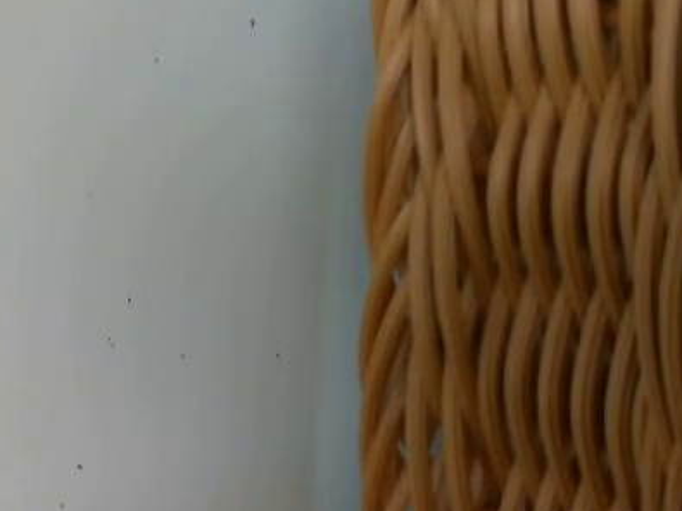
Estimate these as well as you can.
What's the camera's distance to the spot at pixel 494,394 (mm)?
Around 142 mm

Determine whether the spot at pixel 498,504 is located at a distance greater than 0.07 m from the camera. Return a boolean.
True

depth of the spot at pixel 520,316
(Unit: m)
Around 0.137 m

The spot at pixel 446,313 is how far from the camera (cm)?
Around 14.4 cm

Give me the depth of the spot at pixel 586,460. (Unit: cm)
Around 13.0 cm

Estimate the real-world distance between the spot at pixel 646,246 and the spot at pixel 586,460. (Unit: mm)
Around 29 mm

